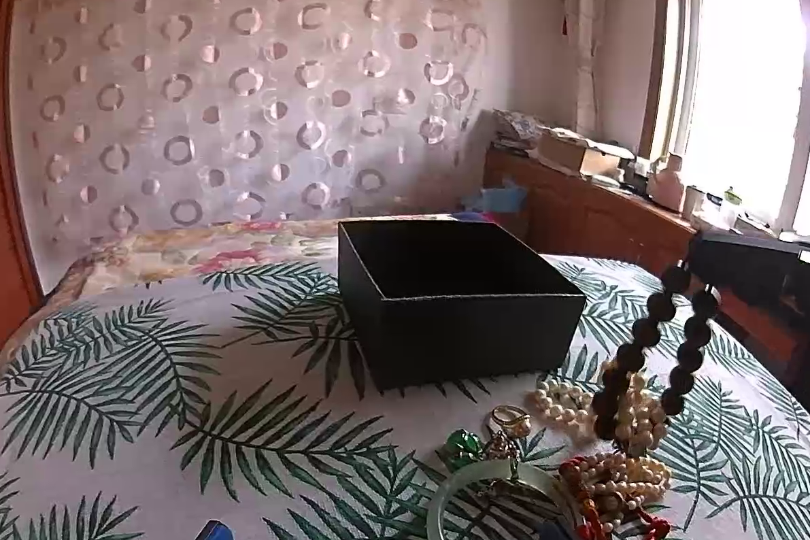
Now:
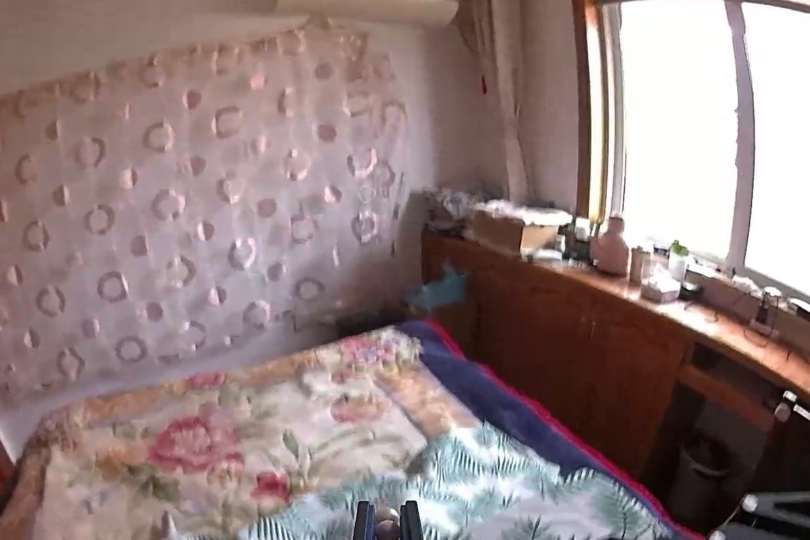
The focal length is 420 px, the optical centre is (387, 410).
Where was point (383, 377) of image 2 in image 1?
hidden
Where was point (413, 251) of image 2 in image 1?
[476, 164]
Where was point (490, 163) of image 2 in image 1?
[561, 99]
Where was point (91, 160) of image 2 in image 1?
[176, 35]
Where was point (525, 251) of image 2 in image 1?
[584, 173]
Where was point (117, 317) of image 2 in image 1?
[179, 179]
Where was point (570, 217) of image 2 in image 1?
[632, 155]
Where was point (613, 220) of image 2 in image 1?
[673, 157]
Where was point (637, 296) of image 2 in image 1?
[687, 225]
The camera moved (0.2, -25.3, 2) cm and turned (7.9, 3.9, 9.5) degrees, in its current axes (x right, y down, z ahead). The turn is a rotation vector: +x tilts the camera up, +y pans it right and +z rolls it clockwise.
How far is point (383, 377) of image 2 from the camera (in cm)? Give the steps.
Match in image 1: hidden, so can't triangulate
Estimated depth ~ 127.6 cm
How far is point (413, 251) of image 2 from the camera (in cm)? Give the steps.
Match in image 1: (476, 164)
Lens distortion: too large to triangulate
Estimated depth ~ 214.8 cm
